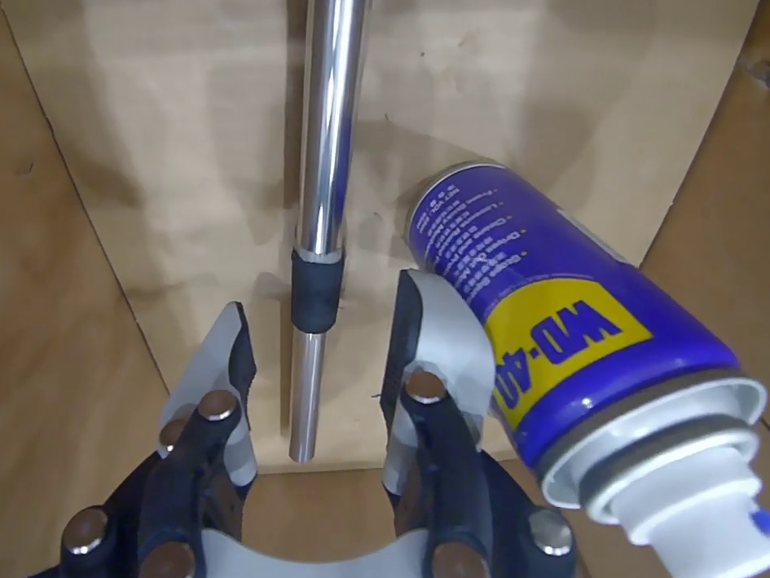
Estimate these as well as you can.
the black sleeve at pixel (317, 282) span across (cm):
1.8
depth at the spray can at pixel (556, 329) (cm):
8.3
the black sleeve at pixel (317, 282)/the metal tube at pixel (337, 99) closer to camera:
metal tube
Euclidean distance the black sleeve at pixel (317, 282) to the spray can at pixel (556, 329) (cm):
7.7
